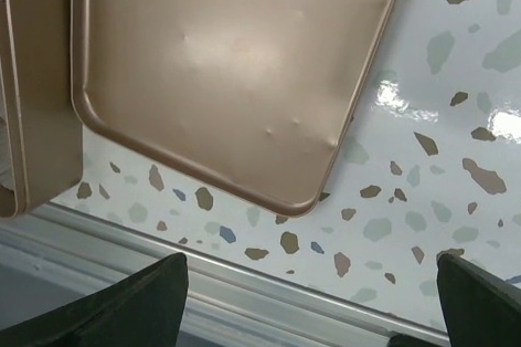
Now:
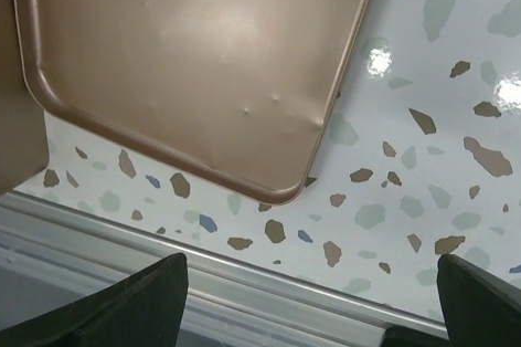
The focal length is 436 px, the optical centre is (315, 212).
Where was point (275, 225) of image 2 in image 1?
[290, 237]
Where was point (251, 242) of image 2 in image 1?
[266, 253]
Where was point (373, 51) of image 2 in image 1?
[383, 82]
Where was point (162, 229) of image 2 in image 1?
[185, 239]
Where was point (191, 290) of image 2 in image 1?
[203, 296]
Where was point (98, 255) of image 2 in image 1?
[122, 264]
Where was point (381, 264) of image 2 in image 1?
[387, 275]
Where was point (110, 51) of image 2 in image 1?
[150, 77]
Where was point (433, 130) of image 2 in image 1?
[435, 152]
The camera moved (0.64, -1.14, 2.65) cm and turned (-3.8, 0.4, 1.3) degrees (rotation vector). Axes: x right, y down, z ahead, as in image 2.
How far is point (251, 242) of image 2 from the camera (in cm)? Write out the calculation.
Match in image 1: (266, 253)
Lens distortion: small
Without the rotation = (266, 253) rotated by (3.8, -0.4, -1.3) degrees = (264, 225)
Parallax in y = 225 − 242 = -17 px
Pixels from centre = 225 − 212 = 13 px
Depth = (focal length × move down − pixels from centre × move ahead) ÷ parallax = (436 × (-1.14) − 13 × 2.65) ÷ (-17) = (-497.04 − 34.45) ÷ (-17) = -531.49 ÷ (-17) = 31.3 cm
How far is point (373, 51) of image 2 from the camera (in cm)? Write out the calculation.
Match in image 1: (383, 82)
Lens distortion: small
Without the rotation = (383, 82) rotated by (3.8, -0.4, -1.3) degrees = (378, 48)
Parallax in x = 378 − 373 = 5 px, too small to triangulate
Depth by eye ≈ 21.5 cm
